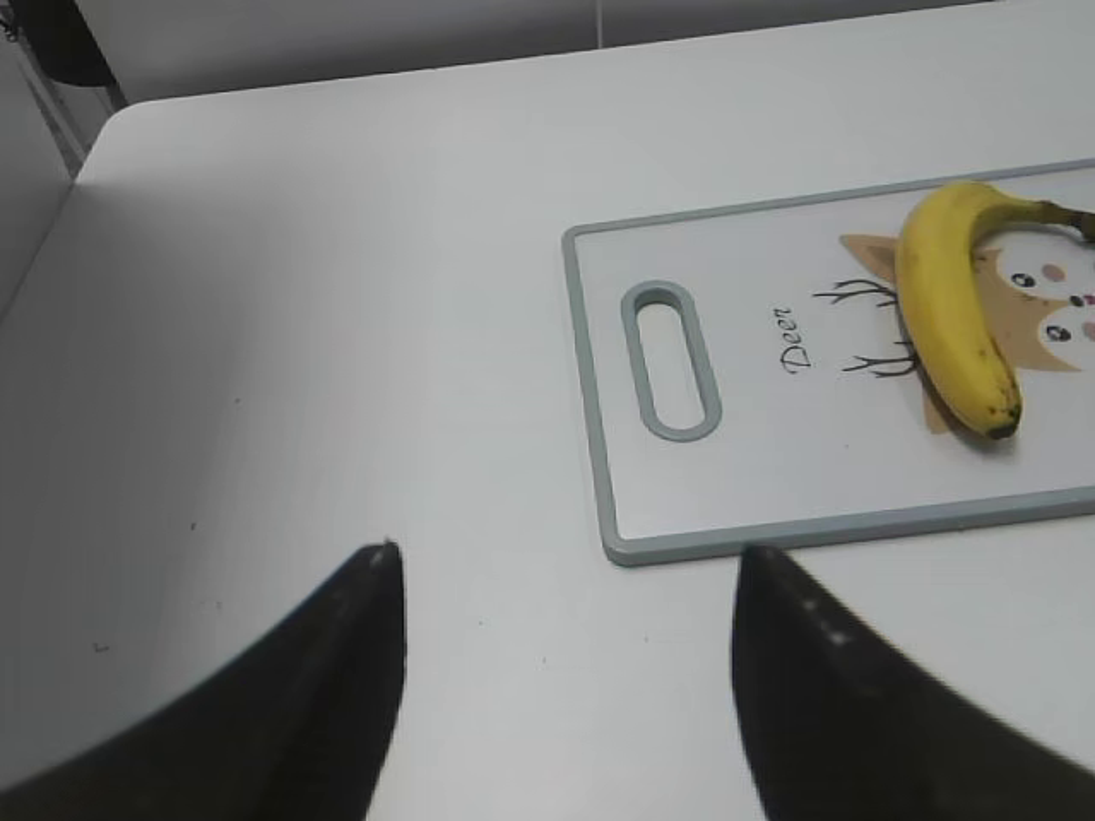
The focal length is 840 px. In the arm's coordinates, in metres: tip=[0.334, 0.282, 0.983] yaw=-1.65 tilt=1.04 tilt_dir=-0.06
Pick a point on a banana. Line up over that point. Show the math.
Banana: pixel (964, 363)
Where the gripper would land: below the image
Offset right in the image ≈ 0.176 m
Offset up in the image ≈ 0.199 m
Image right, in the arm's axes = (cos(yaw), sin(yaw)) = (cos(-1.65), sin(-1.65)) = (-0.079, -0.997)
Image up, in the arm's axes = (-sin(yaw), cos(yaw)) = (0.997, -0.079)
Move = offset right × image right + offset up × image up = 0.176 × (-0.079, -0.997) + 0.199 × (0.997, -0.079) = (0.184, -0.191) m
New position = tip + move = (0.334, 0.282) + (0.184, -0.191) = (0.518, 0.091) m
Distance to move = √(0.184² + (-0.191)²) = 0.265 m
Lined up already (within 0.02 m)? 0.265 ≥ 0.02, so no
